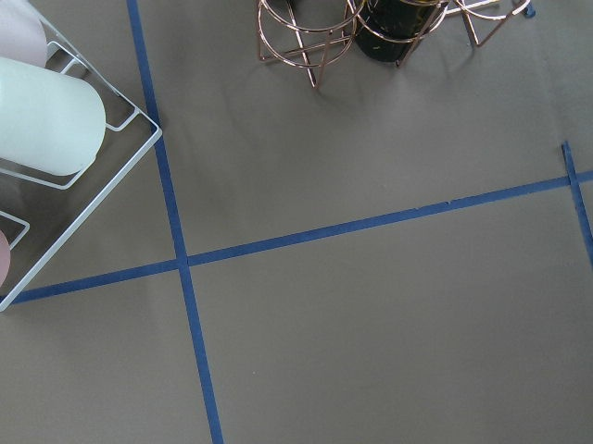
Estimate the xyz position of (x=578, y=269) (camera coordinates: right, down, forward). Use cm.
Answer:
(28.1, 4.5, 42.9)

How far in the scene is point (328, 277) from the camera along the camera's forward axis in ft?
1.357

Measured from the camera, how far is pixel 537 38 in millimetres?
443

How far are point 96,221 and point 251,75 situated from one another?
0.204 metres

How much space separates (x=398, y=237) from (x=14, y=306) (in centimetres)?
36.5

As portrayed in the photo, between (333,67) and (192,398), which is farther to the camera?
(333,67)

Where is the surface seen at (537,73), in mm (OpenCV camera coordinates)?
(247, -155, 441)

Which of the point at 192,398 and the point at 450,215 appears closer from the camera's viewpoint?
the point at 192,398

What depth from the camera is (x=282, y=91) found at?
0.423 metres

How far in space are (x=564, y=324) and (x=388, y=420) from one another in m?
0.198

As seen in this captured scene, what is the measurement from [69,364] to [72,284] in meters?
0.073

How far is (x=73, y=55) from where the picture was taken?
0.405 m

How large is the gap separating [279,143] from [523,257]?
0.874ft

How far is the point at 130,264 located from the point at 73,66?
0.198 metres

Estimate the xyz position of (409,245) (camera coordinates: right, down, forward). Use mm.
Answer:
(109, 21, 421)

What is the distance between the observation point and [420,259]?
0.420 meters

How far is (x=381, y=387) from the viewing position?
0.409 metres

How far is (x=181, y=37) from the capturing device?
42.1cm

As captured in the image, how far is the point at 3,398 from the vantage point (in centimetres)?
38.8

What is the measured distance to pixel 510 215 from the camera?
429mm
